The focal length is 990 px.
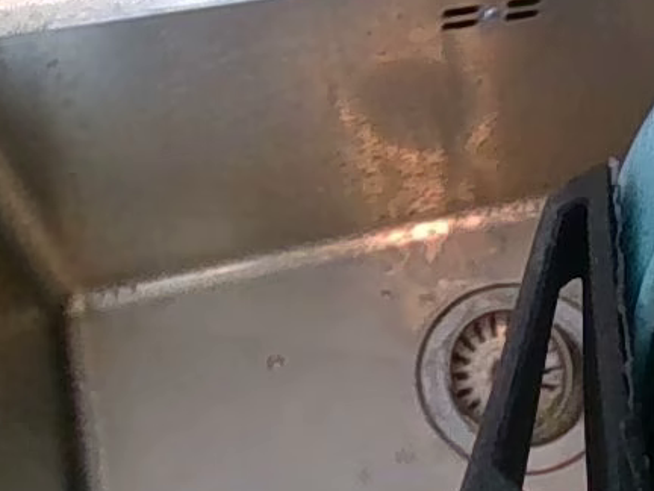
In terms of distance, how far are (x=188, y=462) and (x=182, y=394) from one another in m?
0.037

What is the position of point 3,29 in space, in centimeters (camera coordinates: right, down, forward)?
(-11.8, -8.1, 40.0)

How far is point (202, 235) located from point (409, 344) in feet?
0.401

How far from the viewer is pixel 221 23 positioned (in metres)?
0.414

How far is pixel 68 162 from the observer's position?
0.465m

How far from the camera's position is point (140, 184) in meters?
0.487

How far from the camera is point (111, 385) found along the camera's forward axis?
53.2 centimetres

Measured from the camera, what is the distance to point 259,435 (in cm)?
51.4

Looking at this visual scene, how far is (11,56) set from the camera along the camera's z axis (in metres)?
0.408

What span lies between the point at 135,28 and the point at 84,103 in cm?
4.7

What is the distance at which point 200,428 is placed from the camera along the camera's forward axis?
517 millimetres

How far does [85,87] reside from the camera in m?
0.428

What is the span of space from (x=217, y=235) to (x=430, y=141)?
0.400 feet

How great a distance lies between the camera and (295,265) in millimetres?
559

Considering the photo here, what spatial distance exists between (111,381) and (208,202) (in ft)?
0.351

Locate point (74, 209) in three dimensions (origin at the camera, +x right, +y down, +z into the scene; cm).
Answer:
(-11.4, -1.6, 49.3)

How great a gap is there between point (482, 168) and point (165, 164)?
16.7 cm

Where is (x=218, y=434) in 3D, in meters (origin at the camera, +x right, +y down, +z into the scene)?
(-0.052, 0.095, 0.515)
